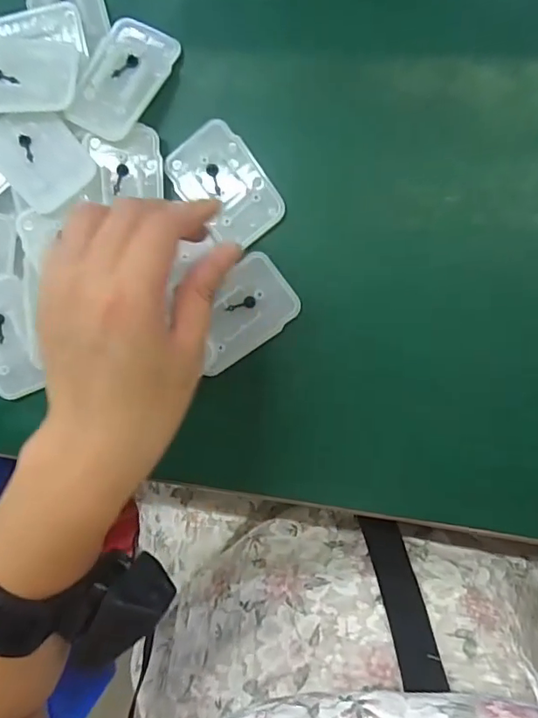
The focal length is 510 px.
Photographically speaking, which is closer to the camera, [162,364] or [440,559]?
[162,364]

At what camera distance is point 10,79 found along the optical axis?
278 mm

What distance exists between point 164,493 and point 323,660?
19.7 centimetres

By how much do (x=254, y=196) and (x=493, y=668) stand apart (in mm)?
289

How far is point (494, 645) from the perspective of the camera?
28.5 centimetres

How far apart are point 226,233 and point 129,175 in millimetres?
63

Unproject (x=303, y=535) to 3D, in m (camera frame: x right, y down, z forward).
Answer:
(0.025, 0.126, 0.363)

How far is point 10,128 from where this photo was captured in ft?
0.929

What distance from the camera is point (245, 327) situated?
283mm

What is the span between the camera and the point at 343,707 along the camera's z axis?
211mm

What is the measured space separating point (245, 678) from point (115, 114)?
12.93 inches

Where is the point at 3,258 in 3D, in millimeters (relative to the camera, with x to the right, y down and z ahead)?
(-154, -59, 294)

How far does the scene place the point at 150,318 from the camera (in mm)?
200

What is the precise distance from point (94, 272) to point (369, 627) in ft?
0.792

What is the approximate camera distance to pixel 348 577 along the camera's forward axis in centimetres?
31.5

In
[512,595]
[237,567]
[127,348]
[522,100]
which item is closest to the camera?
[127,348]

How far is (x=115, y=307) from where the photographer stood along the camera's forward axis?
19.1 centimetres

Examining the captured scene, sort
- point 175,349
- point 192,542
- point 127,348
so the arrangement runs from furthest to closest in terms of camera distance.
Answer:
point 192,542, point 175,349, point 127,348

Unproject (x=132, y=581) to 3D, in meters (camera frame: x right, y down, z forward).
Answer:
(-0.066, 0.107, 0.244)

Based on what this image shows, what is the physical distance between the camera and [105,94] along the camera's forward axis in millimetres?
279

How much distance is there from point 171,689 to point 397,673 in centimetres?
17.0

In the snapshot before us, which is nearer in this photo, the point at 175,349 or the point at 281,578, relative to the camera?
the point at 175,349

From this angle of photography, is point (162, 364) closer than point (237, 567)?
Yes
